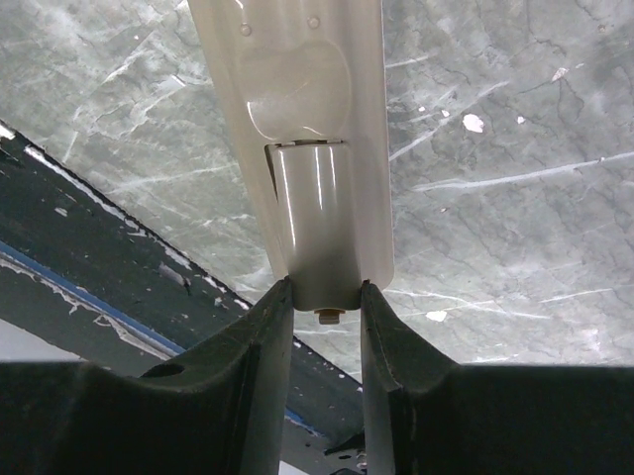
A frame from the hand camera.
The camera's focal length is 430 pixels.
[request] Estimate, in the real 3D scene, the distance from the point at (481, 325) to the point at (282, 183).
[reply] 5.6 inches
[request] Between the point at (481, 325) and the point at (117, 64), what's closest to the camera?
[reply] The point at (117, 64)
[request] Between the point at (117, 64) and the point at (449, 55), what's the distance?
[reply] 4.1 inches
